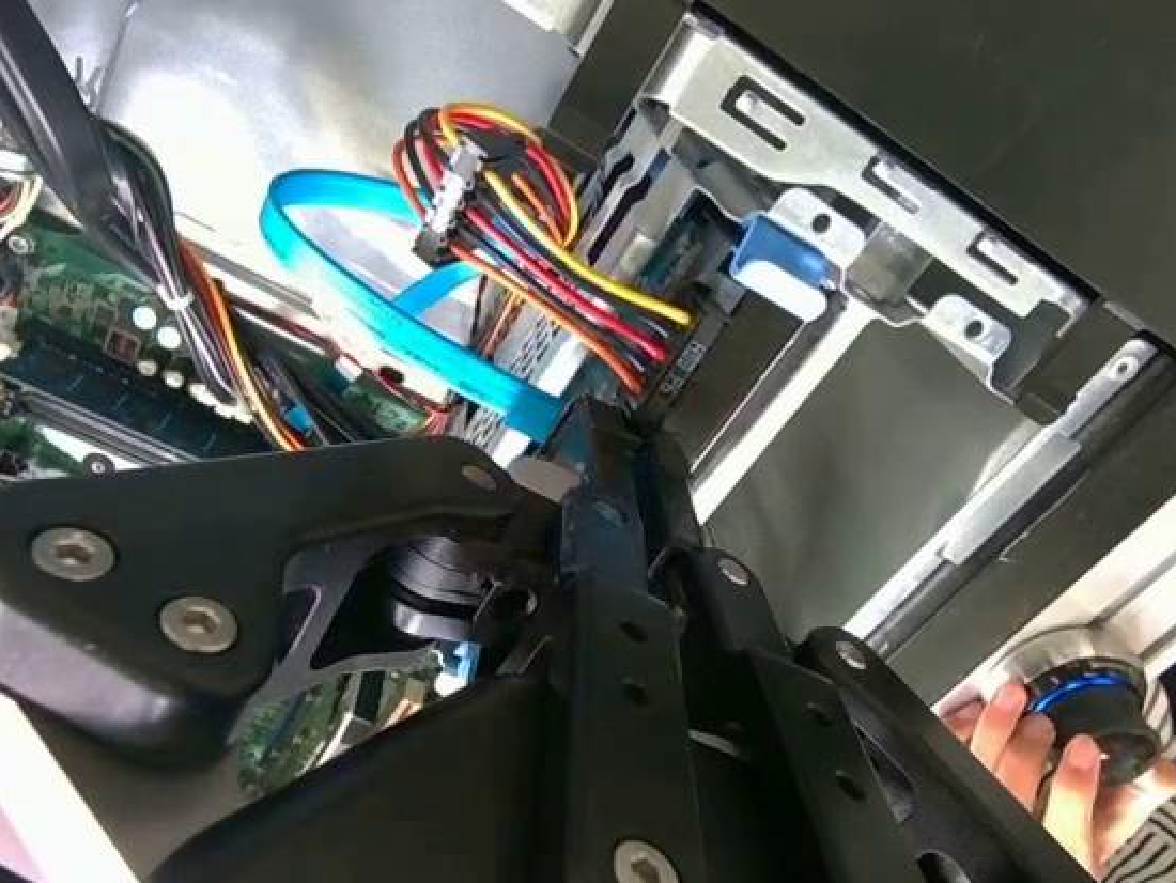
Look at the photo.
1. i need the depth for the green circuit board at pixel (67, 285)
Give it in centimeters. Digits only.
28
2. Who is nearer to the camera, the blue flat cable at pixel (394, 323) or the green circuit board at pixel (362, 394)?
blue flat cable
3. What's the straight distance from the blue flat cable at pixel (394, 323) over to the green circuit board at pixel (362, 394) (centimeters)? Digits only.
11
